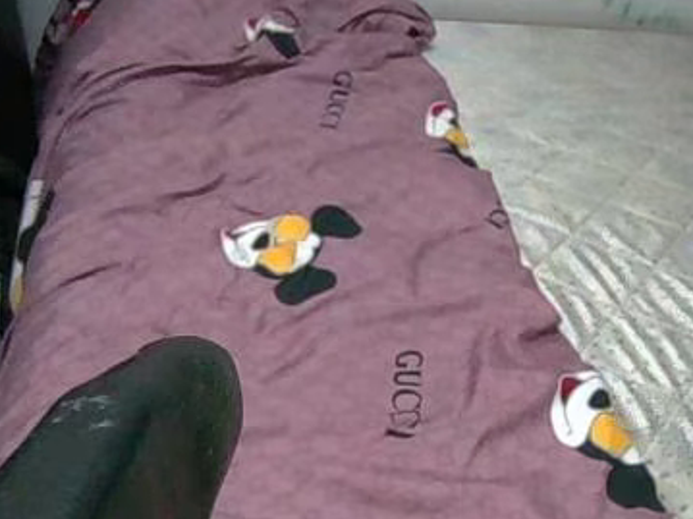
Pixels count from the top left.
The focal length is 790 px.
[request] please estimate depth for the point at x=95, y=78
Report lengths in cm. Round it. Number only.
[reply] 96
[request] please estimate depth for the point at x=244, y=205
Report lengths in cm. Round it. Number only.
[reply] 79
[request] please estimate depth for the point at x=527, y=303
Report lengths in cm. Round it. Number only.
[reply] 68
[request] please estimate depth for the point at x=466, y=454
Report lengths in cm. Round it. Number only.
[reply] 54
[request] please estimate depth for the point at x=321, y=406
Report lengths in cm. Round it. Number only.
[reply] 58
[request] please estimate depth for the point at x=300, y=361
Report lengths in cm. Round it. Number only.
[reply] 62
